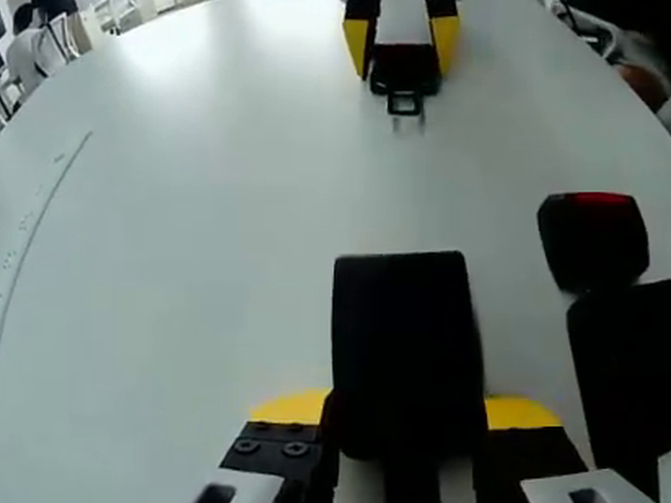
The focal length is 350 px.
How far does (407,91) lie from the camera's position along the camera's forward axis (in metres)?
0.22

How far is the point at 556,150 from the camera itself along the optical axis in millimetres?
180

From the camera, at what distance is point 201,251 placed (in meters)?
0.17

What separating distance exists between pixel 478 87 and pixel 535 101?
1.81 inches

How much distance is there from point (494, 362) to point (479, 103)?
179 millimetres

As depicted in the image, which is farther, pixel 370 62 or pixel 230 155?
pixel 370 62

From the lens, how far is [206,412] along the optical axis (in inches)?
5.13

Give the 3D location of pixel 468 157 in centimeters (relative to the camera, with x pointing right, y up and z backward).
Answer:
(7.6, 5.5, -18.5)

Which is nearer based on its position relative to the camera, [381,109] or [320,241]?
[320,241]

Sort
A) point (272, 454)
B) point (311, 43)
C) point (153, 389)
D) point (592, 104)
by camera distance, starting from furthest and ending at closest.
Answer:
point (311, 43) > point (592, 104) > point (153, 389) > point (272, 454)

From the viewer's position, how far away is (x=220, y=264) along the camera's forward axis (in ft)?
0.55

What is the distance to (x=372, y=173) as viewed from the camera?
0.612 ft

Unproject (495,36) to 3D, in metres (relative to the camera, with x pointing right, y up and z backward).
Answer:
(0.157, 0.223, -0.277)

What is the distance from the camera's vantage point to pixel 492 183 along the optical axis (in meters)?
0.17

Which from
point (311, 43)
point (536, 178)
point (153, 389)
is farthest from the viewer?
point (311, 43)

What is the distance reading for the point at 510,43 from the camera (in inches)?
10.56

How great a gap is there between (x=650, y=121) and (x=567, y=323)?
23.3cm

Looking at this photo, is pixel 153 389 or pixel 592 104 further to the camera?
pixel 592 104

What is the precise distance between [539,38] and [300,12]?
0.972 ft

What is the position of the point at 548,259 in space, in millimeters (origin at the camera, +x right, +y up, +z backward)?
(100, -5, -141)

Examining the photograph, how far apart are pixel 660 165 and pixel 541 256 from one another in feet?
0.50

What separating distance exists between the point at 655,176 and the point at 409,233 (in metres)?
0.19

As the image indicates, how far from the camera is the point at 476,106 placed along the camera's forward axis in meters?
0.21
